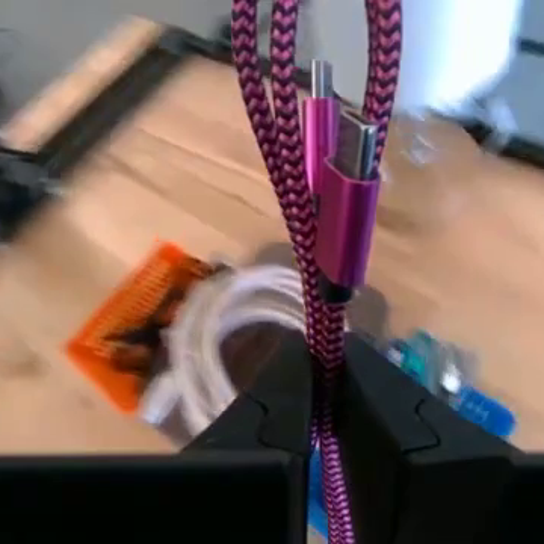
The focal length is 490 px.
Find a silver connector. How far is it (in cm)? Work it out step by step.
Position in the image: (355, 156)
Opposite edges: (352, 177), (361, 115)
Size in the image = √((361 - 352)² + (177 - 115)²) = 63 px
Actual size ≈ 1.0 cm
Depth = focal length × actual size / size in the image = 490 × 1.0 / 63 = 7.8 cm
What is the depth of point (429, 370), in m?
0.377
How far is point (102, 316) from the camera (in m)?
0.498
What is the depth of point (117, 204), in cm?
65.1
